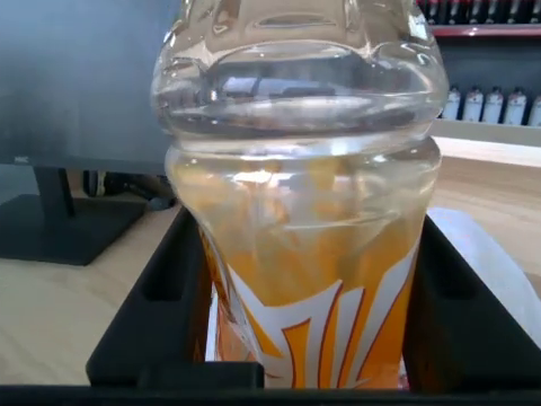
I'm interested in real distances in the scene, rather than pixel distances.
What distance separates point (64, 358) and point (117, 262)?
16.5 cm

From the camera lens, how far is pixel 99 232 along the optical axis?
53.6 cm

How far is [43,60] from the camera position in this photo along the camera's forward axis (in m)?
0.49

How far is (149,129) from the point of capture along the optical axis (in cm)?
48.4

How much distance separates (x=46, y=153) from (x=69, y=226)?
112 mm

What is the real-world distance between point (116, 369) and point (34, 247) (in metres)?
0.53

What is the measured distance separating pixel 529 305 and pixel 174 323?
0.931 ft

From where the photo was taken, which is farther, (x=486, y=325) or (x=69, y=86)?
(x=69, y=86)

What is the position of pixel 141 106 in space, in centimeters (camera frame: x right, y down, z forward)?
(-16.7, -12.5, 48.2)

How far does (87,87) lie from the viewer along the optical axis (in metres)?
0.49

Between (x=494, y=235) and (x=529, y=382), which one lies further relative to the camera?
(x=494, y=235)

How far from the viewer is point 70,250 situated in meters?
0.49

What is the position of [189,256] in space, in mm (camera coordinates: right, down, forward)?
(-21, 14, 95)

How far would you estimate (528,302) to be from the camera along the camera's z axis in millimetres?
266

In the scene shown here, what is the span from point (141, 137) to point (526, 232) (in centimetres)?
50.6

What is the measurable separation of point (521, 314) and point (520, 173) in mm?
233

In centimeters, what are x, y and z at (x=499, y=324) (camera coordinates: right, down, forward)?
(4.6, 2.4, 7.4)

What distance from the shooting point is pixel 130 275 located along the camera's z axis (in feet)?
1.51

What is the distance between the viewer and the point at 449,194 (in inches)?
18.89

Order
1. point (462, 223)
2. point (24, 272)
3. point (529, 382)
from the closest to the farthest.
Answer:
point (529, 382) → point (462, 223) → point (24, 272)

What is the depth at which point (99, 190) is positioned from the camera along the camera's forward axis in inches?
26.49

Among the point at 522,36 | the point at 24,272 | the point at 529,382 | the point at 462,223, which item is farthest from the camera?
the point at 522,36

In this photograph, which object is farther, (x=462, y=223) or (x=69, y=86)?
(x=69, y=86)
